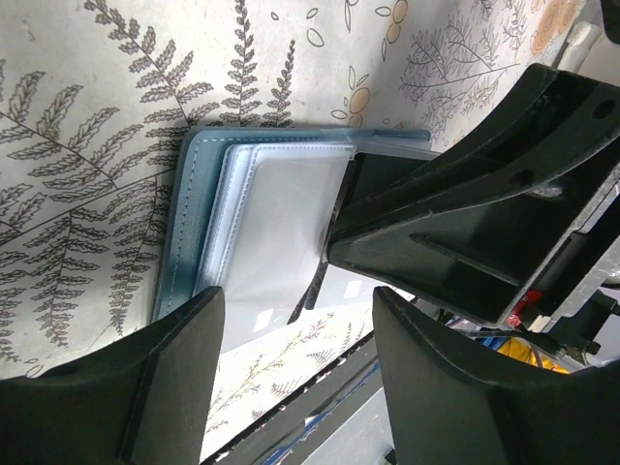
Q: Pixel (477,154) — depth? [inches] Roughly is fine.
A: The camera is 7 in from pixel (477,154).
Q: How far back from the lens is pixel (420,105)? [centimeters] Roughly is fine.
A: The camera is 21 cm from pixel (420,105).
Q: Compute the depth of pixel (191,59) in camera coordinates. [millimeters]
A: 109 mm from the camera.
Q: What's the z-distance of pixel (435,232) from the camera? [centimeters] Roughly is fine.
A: Pixel (435,232) sits about 17 cm away.
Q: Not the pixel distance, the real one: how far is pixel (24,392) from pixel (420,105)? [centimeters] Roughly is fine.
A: It's about 21 cm.
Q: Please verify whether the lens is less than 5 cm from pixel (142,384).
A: no
